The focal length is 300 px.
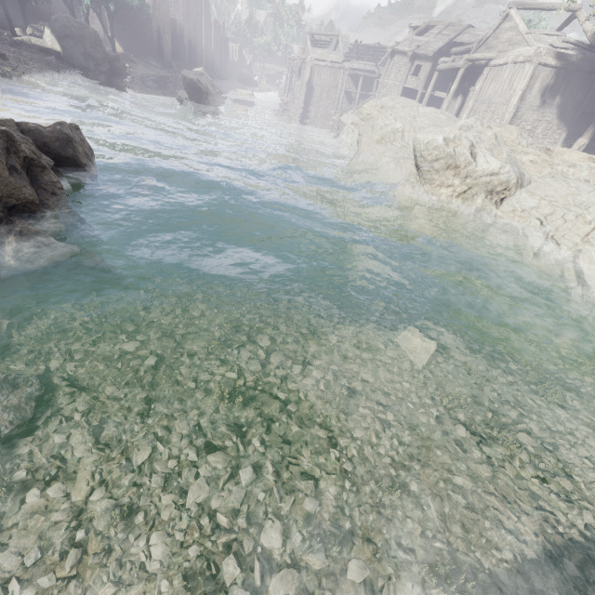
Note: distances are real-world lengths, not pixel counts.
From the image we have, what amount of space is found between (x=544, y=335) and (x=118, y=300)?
8997 mm

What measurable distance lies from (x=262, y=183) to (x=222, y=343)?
32.7 feet

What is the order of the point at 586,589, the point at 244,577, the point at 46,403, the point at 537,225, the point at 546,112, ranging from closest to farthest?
1. the point at 244,577
2. the point at 586,589
3. the point at 46,403
4. the point at 537,225
5. the point at 546,112

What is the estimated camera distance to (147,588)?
8.39 feet

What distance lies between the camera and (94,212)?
25.6 feet

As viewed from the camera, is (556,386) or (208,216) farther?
(208,216)

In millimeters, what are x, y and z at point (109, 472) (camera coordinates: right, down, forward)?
(-2034, 1894, 3215)

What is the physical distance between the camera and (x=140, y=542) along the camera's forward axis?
9.14ft

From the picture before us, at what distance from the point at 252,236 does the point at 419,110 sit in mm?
19516

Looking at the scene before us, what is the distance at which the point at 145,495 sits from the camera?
3.06 metres

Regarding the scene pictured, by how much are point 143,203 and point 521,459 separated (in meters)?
9.78

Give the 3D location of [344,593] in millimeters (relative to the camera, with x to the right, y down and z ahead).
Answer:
(421, 2655, 2668)

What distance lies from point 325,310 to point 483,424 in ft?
10.1

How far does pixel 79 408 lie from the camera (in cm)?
372

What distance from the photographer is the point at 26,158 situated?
15.4ft

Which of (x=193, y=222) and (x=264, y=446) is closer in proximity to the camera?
(x=264, y=446)

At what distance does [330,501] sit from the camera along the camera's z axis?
3.23 metres

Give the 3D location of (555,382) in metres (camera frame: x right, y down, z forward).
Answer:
(4.55, 1.50, 5.25)

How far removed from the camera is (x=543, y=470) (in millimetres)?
3795

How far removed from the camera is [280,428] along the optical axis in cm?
384

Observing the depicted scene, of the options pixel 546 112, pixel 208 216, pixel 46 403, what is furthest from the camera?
pixel 546 112

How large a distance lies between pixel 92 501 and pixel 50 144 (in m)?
6.45

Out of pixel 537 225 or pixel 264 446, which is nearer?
pixel 264 446
